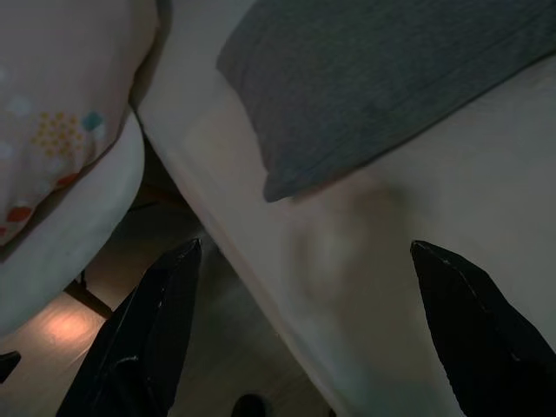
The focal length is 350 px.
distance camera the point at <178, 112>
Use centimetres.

Its depth is about 48.2 centimetres.

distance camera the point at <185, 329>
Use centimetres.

Its depth is about 9.3 centimetres.

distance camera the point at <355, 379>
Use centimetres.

Its depth is about 25.8 centimetres.

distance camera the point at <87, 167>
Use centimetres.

Its depth is about 49.1 centimetres.

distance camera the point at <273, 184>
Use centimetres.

Its depth is about 25.5 centimetres.

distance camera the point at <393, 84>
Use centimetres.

Its depth is about 24.6 centimetres.

